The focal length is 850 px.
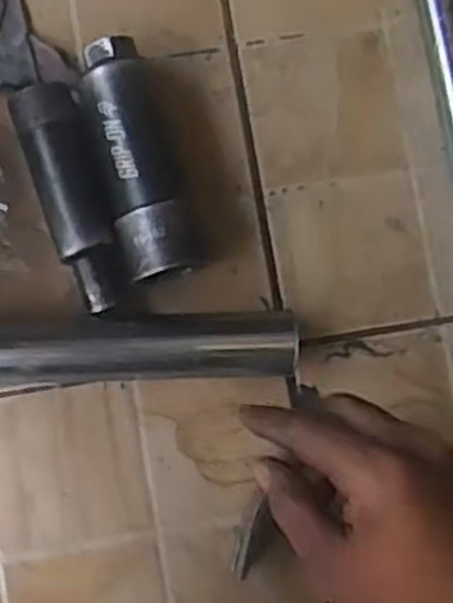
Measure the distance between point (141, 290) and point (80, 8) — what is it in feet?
0.623

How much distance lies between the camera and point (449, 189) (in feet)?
1.880

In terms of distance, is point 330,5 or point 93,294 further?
point 330,5

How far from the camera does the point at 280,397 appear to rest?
21.29 inches

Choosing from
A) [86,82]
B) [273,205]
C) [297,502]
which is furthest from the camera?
[273,205]

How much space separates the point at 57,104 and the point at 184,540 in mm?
281

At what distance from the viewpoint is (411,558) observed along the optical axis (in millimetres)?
338

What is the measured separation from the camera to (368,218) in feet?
1.884

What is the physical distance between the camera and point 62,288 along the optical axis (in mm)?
524

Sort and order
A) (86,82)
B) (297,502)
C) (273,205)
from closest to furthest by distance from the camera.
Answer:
(297,502) < (86,82) < (273,205)

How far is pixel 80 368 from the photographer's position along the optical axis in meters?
0.493

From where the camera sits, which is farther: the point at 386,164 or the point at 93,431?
the point at 386,164

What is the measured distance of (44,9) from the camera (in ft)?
1.801

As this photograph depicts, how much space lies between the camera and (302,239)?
56.3cm

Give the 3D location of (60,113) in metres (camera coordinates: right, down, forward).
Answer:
(-0.101, -0.114, 0.512)

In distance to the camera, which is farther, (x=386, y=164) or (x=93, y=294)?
(x=386, y=164)

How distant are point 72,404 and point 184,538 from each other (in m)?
0.109

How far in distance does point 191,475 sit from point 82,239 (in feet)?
0.536

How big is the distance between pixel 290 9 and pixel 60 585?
40.3 cm

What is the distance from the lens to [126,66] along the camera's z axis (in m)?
0.513

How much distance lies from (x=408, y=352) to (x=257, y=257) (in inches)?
4.51

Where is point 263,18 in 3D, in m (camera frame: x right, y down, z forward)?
(0.023, -0.187, 0.577)

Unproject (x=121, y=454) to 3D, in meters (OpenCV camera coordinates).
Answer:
(-0.066, 0.097, 0.529)
